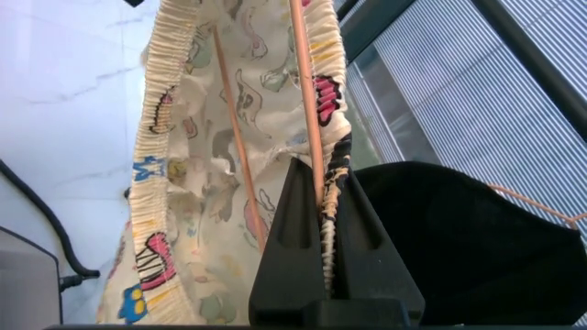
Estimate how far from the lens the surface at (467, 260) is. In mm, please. 501 mm.
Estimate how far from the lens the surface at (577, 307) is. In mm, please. 493 mm.
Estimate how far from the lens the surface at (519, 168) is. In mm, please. 1054 mm.
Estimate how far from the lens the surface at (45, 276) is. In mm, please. 647 mm.
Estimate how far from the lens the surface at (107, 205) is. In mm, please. 1067 mm.
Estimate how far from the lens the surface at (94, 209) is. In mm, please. 1031 mm.
